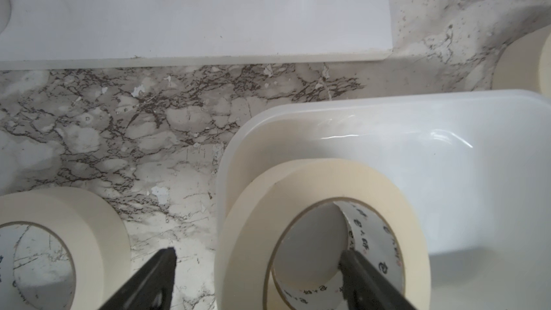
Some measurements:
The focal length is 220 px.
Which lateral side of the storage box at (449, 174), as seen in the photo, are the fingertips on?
left
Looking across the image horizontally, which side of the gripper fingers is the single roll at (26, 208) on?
left
